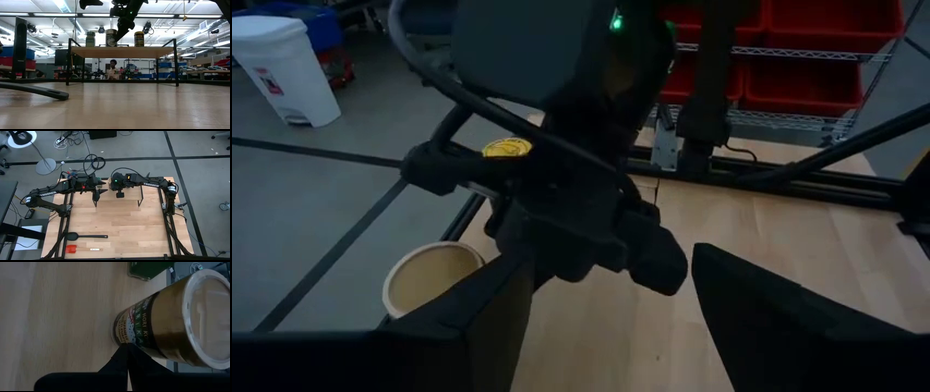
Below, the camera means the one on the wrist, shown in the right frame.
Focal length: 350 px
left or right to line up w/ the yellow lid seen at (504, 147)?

left

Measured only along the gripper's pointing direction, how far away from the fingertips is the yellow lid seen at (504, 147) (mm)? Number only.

223

